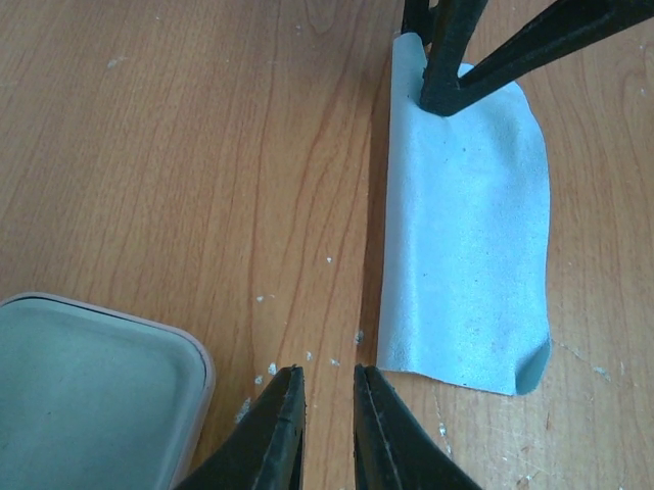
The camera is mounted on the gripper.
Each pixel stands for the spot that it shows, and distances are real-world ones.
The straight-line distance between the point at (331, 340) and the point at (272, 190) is 6.1 cm.
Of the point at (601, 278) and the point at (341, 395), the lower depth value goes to the point at (341, 395).
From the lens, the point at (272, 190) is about 15.5 cm away.
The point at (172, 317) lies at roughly 13.5 cm from the camera.
